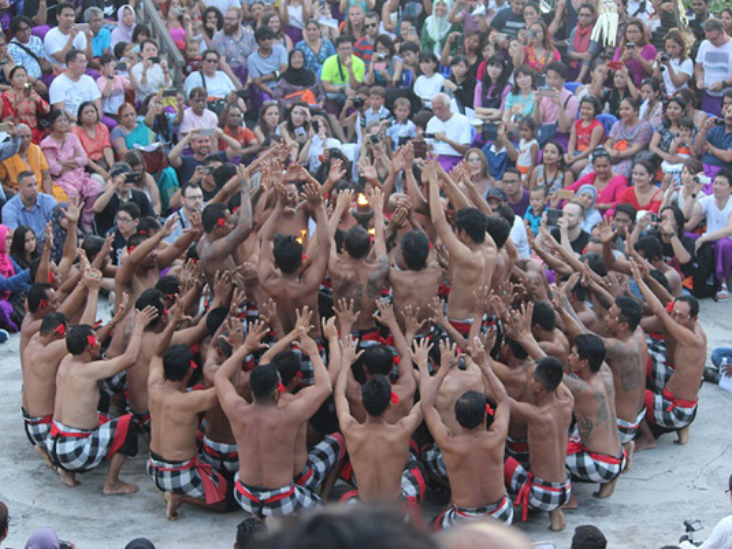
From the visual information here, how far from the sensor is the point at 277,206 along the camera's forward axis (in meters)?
8.29

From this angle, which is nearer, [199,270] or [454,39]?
[199,270]

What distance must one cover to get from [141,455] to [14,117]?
566 cm

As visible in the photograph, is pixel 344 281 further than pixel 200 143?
No

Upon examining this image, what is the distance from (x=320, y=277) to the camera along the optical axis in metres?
7.95

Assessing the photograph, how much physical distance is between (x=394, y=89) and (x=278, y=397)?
8.19 metres

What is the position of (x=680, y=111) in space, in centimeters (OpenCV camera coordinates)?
(362, -187, 1271)

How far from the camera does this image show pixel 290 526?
5.19ft

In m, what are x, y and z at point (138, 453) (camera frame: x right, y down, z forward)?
(-1.71, 1.35, 8.31)

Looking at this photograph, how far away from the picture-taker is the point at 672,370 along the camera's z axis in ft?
28.8

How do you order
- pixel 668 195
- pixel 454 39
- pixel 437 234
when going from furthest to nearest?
pixel 454 39, pixel 668 195, pixel 437 234

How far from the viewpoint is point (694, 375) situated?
8.40m

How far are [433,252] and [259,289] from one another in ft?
4.36

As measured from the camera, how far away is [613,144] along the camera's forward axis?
514 inches

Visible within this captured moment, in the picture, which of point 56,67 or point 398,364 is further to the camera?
point 56,67

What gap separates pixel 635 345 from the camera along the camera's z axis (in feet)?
26.7

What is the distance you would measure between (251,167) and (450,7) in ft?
25.4

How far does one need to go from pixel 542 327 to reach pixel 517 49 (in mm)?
6988

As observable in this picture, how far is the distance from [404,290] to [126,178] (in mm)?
4765

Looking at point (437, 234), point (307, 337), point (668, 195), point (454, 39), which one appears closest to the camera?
point (307, 337)

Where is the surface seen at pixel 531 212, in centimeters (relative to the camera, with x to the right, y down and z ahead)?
(178, -66, 1189)

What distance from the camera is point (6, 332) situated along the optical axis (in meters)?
10.4

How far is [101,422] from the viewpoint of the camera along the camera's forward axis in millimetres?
7912
